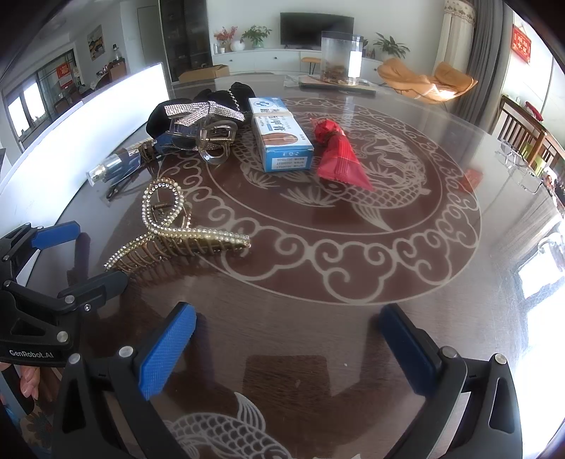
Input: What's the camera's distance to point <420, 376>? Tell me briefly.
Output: Seen from the camera, point <420, 376> lies at a depth of 6.0 cm.
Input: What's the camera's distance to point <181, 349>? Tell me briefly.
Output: Seen from the camera, point <181, 349> lies at a depth of 8.8 cm.
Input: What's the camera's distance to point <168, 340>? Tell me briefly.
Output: Seen from the camera, point <168, 340> lies at a depth of 7.8 cm.
